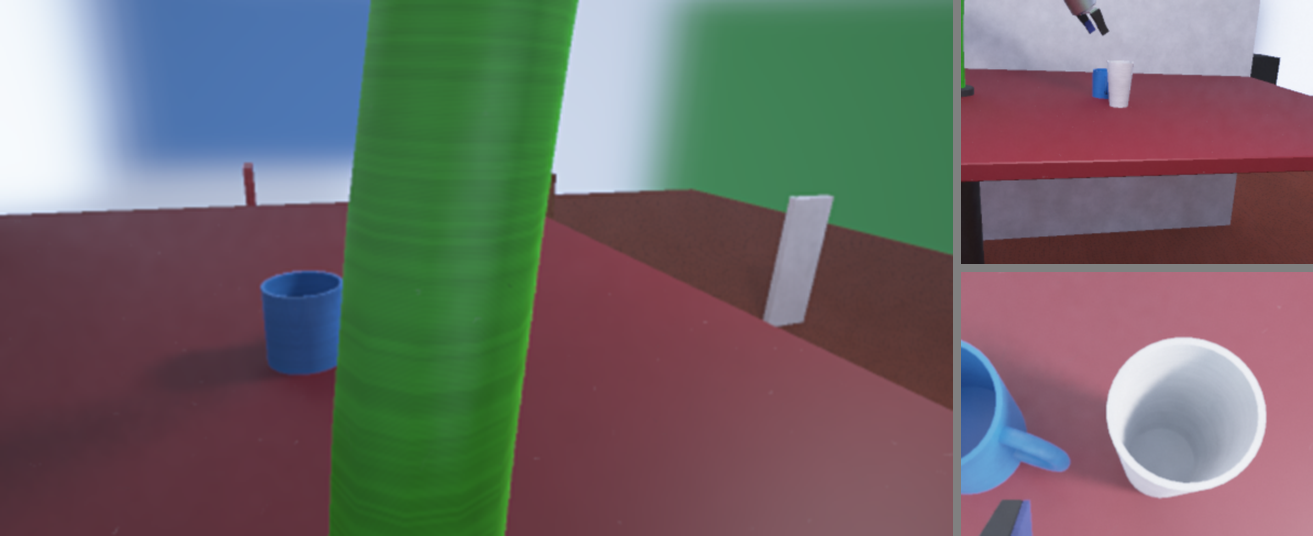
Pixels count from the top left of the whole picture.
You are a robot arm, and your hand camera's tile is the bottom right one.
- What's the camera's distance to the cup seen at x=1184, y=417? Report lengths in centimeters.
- The cup seen at x=1184, y=417 sits 30 centimeters from the camera.
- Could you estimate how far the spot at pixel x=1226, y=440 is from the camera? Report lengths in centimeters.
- The spot at pixel x=1226, y=440 appears at a camera distance of 26 centimeters.
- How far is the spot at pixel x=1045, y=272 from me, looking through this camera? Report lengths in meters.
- The z-distance from the camera to the spot at pixel x=1045, y=272 is 0.36 meters.
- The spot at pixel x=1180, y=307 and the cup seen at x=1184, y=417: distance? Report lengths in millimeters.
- Straight-line distance, the spot at pixel x=1180, y=307 to the cup seen at x=1184, y=417: 96 millimeters.
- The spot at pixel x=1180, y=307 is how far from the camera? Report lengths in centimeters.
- The spot at pixel x=1180, y=307 is at a depth of 36 centimeters.
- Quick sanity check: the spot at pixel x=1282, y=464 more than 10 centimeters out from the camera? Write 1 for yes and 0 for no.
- 1
